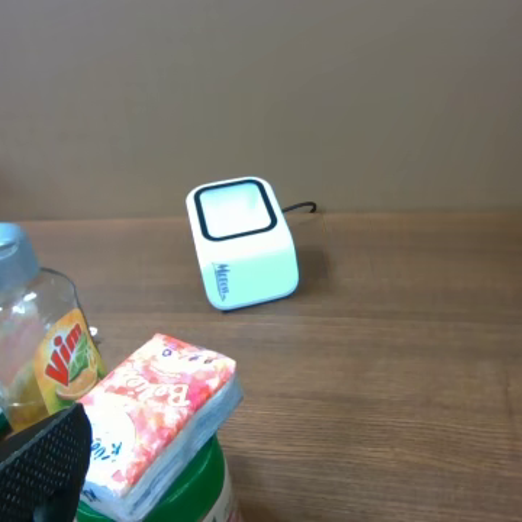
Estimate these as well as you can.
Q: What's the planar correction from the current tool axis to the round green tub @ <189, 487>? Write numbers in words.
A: left: five centimetres and down: nine centimetres
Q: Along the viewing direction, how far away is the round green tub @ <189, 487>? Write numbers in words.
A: nineteen centimetres
